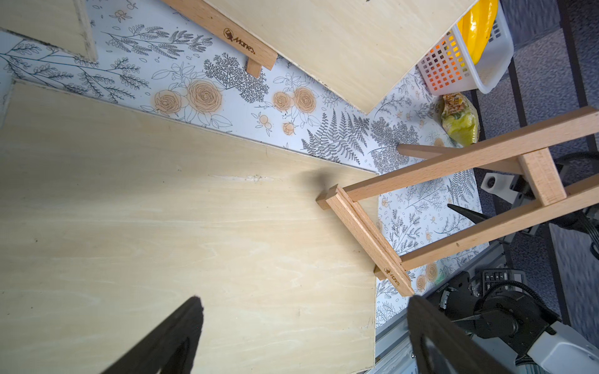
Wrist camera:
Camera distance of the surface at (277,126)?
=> ~0.312 m
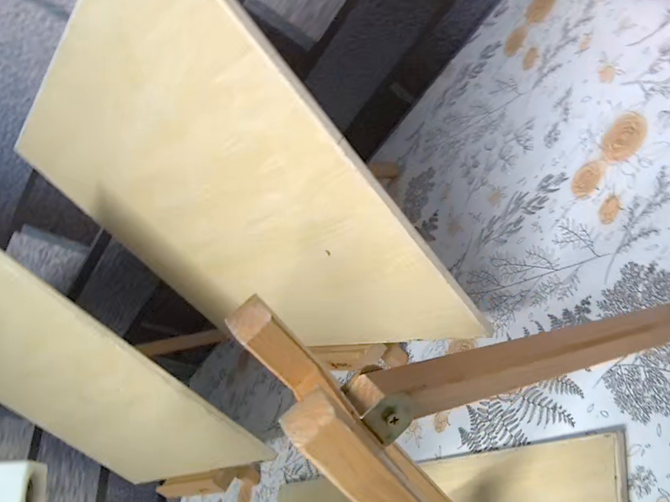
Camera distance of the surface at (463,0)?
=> ~0.664 m
